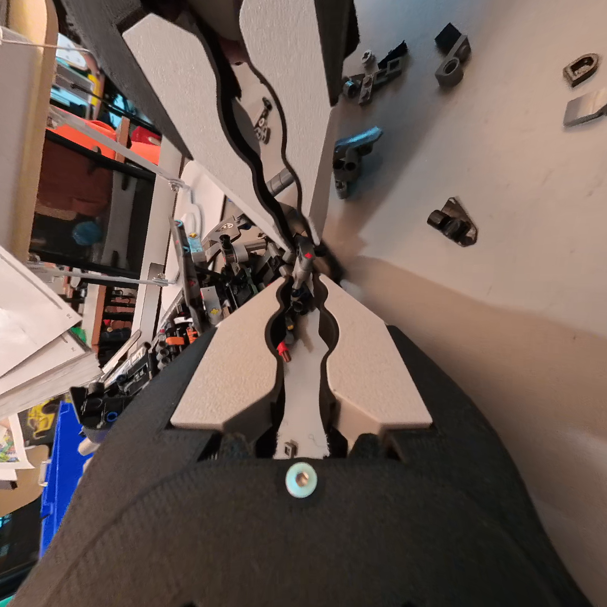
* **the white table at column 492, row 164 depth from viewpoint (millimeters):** 110
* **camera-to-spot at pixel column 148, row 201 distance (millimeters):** 1155
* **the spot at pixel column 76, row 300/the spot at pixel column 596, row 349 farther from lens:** spot at pixel column 76, row 300
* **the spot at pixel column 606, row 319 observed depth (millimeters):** 83
